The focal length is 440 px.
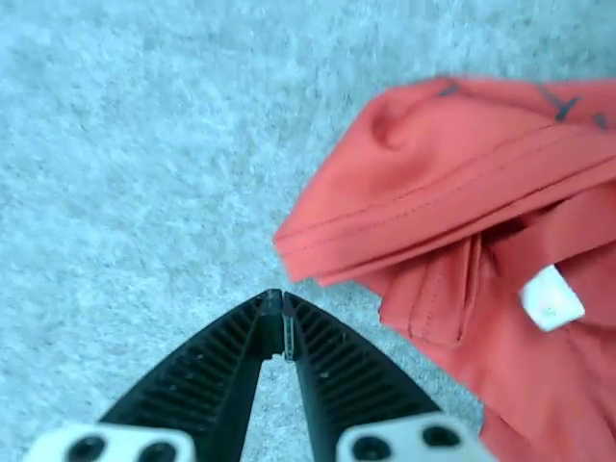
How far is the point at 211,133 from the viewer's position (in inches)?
6.85

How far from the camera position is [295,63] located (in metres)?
0.17

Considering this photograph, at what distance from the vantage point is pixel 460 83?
0.16 m

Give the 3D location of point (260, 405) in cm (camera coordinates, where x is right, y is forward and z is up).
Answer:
(-1.6, 19.0, -7.7)

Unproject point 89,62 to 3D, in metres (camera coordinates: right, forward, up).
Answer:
(-0.082, 0.173, 0.065)

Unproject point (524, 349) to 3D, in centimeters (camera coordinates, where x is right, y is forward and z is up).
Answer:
(8.9, 17.2, -4.8)

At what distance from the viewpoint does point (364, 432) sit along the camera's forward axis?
0.247 ft

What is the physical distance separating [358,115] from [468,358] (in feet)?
0.34

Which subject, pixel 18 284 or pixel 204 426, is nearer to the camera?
pixel 204 426

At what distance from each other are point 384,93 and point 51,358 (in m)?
0.18

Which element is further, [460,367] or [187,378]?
[460,367]

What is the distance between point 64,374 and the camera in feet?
0.64

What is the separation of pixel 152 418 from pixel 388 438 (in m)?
0.04

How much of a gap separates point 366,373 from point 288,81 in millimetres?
116

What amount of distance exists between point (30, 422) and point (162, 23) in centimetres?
18.5

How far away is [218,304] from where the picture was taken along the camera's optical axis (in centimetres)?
18.5

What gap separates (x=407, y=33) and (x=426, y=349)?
0.12 meters

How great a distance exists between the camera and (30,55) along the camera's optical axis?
0.571 feet

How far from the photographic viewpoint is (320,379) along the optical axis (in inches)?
3.71

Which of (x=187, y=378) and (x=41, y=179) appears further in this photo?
(x=41, y=179)

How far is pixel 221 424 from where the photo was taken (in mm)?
84
